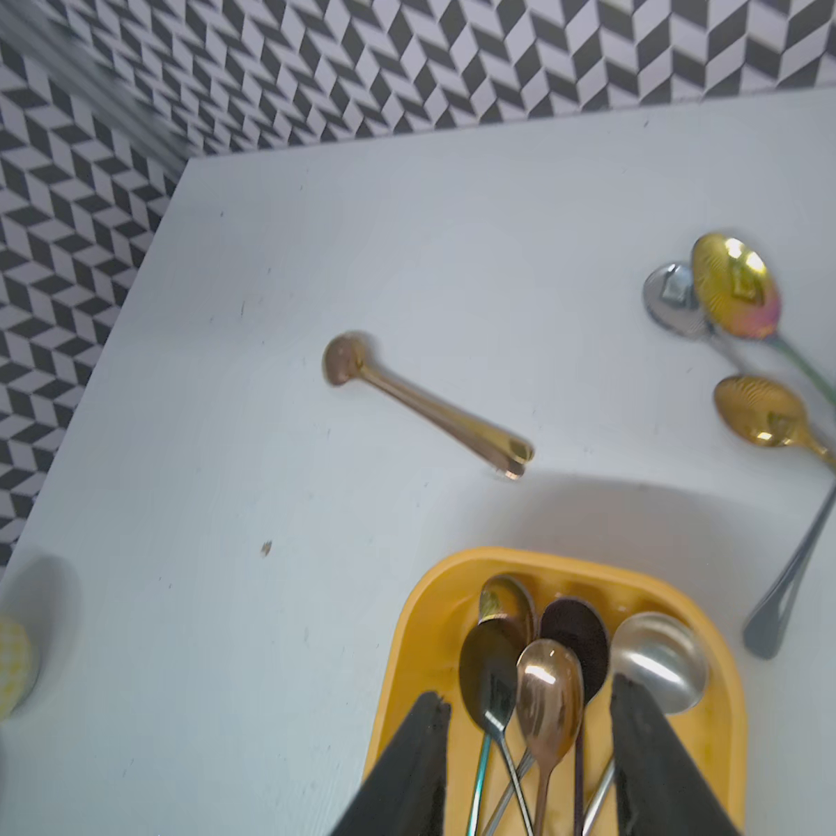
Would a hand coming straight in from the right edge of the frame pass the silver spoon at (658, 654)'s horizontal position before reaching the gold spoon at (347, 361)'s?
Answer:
yes
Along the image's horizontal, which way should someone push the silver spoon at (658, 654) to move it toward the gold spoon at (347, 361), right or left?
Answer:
left
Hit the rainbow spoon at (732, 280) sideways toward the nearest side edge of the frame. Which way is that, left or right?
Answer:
right
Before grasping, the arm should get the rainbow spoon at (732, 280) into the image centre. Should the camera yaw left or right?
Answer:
right
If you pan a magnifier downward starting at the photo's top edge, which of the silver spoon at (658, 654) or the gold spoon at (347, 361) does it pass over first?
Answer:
the gold spoon
